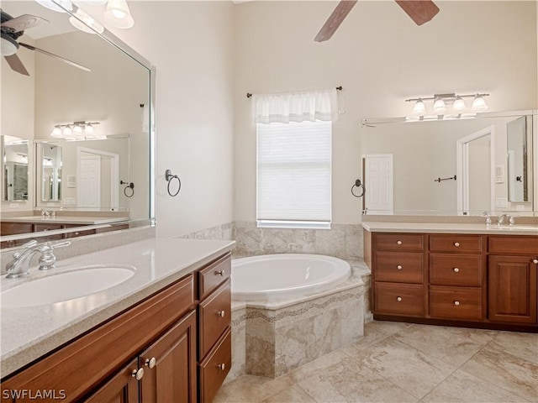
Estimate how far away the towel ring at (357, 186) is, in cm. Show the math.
Edge pixels: (358, 178), (358, 198)
True size ≈ 21.1 cm
Apparent size = 198 − 178 = 20 px
Focal length ≈ 280 px
Distance = focal length × true size / apparent size = 280 × 21.1 / 20 = 295.4 cm
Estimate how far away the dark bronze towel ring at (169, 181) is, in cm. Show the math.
Edge pixels: (169, 169), (173, 197)
True size ≈ 20.9 cm
Apparent size = √((173 − 169)² + (197 − 169)²) = 28 px
Distance = focal length × true size / apparent size = 280 × 20.9 / 28 = 209.0 cm
